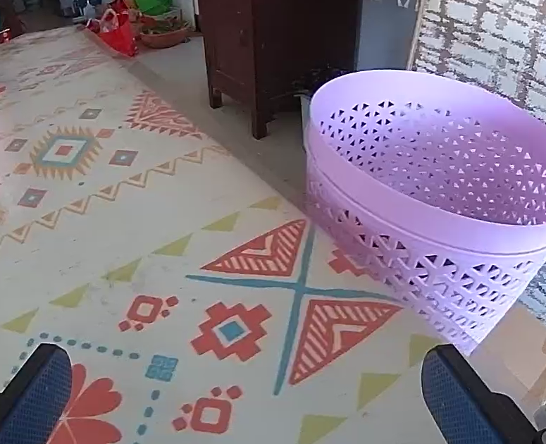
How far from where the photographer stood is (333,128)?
35.6 centimetres

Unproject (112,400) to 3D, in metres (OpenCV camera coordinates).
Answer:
(-0.068, 0.076, 0.164)

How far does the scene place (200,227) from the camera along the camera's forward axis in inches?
9.60

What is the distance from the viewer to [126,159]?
0.295m

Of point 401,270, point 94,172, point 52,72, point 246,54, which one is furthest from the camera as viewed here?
point 246,54

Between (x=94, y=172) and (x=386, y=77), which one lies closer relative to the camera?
(x=94, y=172)

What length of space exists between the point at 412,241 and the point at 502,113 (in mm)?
201

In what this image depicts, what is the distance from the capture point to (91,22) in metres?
2.446

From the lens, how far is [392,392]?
16.8 centimetres

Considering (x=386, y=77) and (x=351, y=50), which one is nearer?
(x=386, y=77)

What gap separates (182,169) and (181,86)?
199.1 cm

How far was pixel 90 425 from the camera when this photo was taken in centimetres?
15.5

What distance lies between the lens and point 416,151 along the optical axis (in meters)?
0.403

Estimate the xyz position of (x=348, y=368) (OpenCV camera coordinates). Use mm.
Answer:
(33, 63, 177)

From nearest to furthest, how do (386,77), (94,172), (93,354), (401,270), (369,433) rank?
(369,433) → (93,354) → (401,270) → (94,172) → (386,77)

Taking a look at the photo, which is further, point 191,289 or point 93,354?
point 191,289

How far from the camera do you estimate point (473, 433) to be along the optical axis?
7.8 centimetres

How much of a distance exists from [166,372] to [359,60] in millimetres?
1850

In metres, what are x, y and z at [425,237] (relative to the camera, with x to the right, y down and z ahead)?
(0.082, 0.008, 0.222)

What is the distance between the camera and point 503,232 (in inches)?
8.12

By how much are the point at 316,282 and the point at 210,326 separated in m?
0.057

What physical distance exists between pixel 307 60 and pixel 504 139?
1399mm

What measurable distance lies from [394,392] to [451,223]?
91 mm
